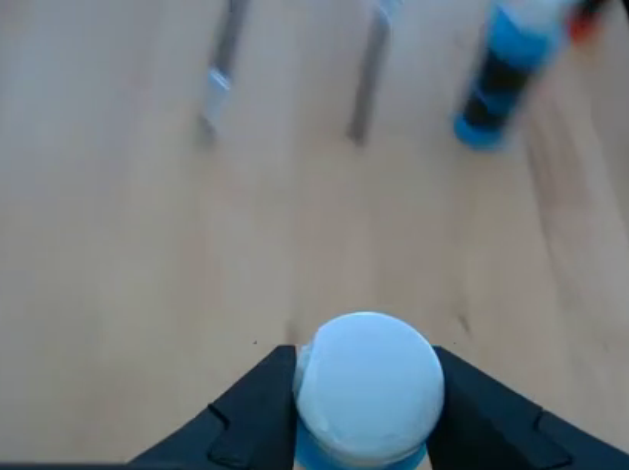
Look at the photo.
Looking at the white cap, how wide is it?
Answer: 2.6 centimeters
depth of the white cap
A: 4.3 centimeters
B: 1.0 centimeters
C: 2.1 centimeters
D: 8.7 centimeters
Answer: D: 8.7 centimeters
